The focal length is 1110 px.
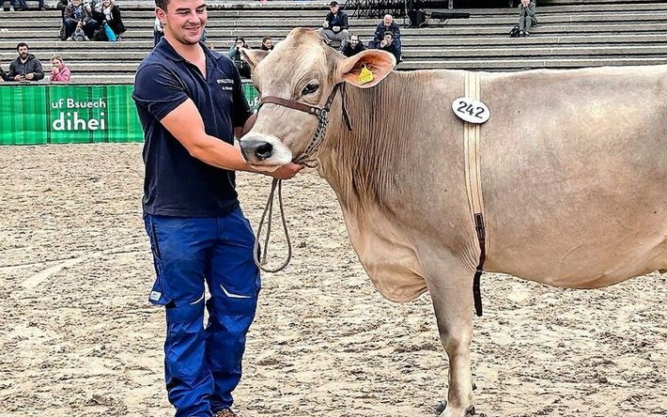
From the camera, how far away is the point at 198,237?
5.16m

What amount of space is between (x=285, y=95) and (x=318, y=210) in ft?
24.0

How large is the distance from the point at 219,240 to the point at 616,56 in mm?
20537

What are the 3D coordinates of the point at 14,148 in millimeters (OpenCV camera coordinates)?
(-5696, -1080, 20311)

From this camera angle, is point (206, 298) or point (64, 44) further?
point (64, 44)

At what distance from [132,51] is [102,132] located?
5.84 meters

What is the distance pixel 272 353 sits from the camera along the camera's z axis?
6976mm

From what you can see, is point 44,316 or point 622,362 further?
point 44,316

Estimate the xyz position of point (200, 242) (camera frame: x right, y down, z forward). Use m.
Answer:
(-0.61, 0.16, 5.17)

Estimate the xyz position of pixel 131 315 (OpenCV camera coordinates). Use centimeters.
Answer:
(-141, 74, 794)

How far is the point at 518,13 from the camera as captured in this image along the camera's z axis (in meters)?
27.8

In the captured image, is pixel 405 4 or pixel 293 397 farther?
pixel 405 4

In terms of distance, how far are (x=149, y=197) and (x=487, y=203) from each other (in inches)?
62.3

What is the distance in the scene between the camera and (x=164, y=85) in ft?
16.4

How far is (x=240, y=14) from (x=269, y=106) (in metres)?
25.3

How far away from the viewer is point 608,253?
5195mm

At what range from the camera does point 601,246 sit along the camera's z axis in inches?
204

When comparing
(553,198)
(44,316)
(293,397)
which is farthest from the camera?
(44,316)

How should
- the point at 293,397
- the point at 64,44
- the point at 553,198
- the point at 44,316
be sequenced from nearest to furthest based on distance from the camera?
the point at 553,198 < the point at 293,397 < the point at 44,316 < the point at 64,44

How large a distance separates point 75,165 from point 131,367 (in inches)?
433

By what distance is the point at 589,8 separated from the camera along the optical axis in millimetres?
28051

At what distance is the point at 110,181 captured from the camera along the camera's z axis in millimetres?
15164

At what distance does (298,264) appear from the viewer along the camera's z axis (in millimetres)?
9553
